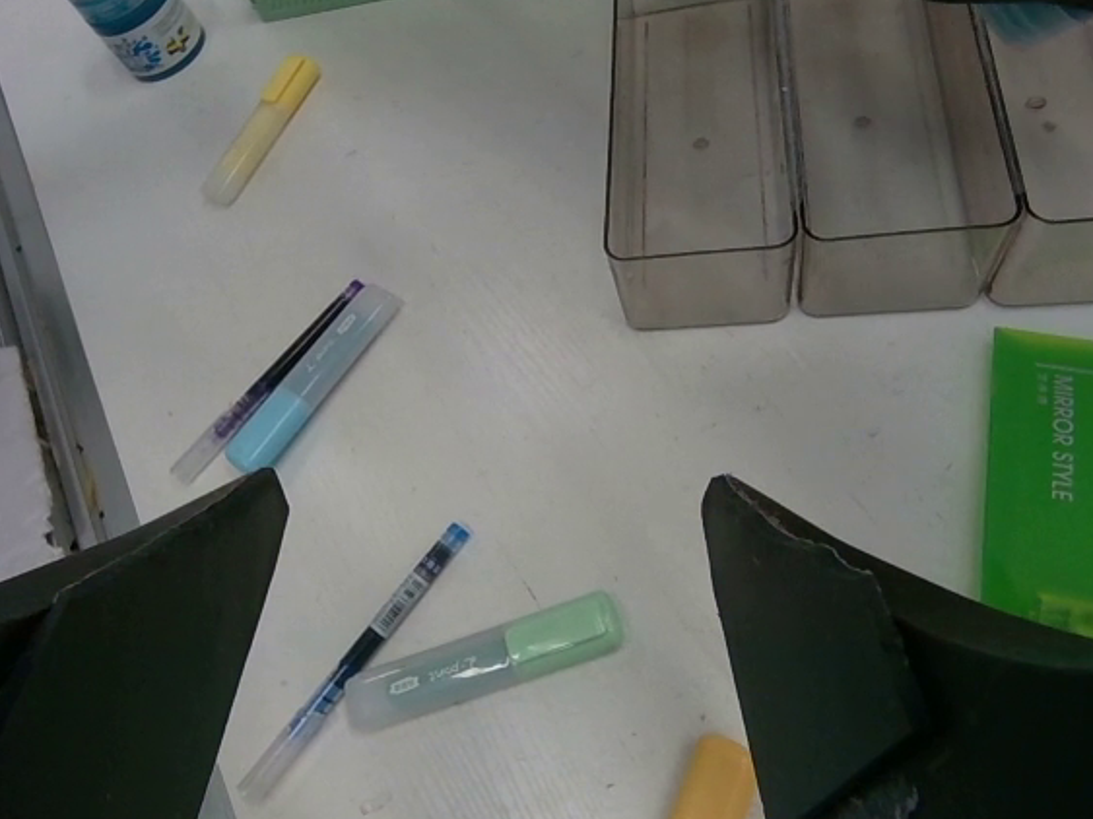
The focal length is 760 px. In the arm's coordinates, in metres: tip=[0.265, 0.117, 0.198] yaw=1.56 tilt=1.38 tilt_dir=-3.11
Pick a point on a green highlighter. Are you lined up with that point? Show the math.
Green highlighter: at (556, 639)
Going straight down, the gripper lands at: (612, 654)
Gap right in the image ≈ -0.022 m
Gap up in the image ≈ 0.005 m
Image right, in the arm's axes = (cos(yaw), sin(yaw)) = (cos(1.56), sin(1.56)) = (0.011, 1.000)
Image up, in the arm's axes = (-sin(yaw), cos(yaw)) = (-1.000, 0.011)
Move = gap right × image right + gap up × image up = -0.022 × (0.011, 1.000) + 0.005 × (-1.000, 0.011) = (-0.005, -0.022) m
New position = tip + move = (0.265, 0.117) + (-0.005, -0.022) = (0.260, 0.095) m
Length of the move = √((-0.005)² + (-0.022)²) = 0.023 m
Lined up (within 0.02 m)? 0.023 ≥ 0.02, so no
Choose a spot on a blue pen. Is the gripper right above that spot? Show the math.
Blue pen: at (301, 728)
Going straight down, the gripper lands at: (612, 654)
Gap right in the image ≈ -0.136 m
Gap up in the image ≈ -0.025 m
Image right, in the arm's axes = (cos(yaw), sin(yaw)) = (cos(1.56), sin(1.56)) = (0.011, 1.000)
Image up, in the arm's axes = (-sin(yaw), cos(yaw)) = (-1.000, 0.011)
Move = gap right × image right + gap up × image up = -0.136 × (0.011, 1.000) + (-0.025) × (-1.000, 0.011) = (0.024, -0.136) m
New position = tip + move = (0.265, 0.117) + (0.024, -0.136) = (0.289, -0.019) m
Length of the move = √(0.024² + (-0.136)²) = 0.138 m
Lined up (within 0.02 m)? 0.138 ≥ 0.02, so no
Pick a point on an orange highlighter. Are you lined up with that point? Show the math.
Orange highlighter: at (715, 794)
Going straight down, the gripper lands at: (612, 654)
Gap right in the image ≈ 0.035 m
Gap up in the image ≈ -0.051 m
Image right, in the arm's axes = (cos(yaw), sin(yaw)) = (cos(1.56), sin(1.56)) = (0.011, 1.000)
Image up, in the arm's axes = (-sin(yaw), cos(yaw)) = (-1.000, 0.011)
Move = gap right × image right + gap up × image up = 0.035 × (0.011, 1.000) + (-0.051) × (-1.000, 0.011) = (0.051, 0.034) m
New position = tip + move = (0.265, 0.117) + (0.051, 0.034) = (0.316, 0.151) m
Length of the move = √(0.051² + 0.034²) = 0.061 m
Lined up (within 0.02 m)? 0.061 ≥ 0.02, so no
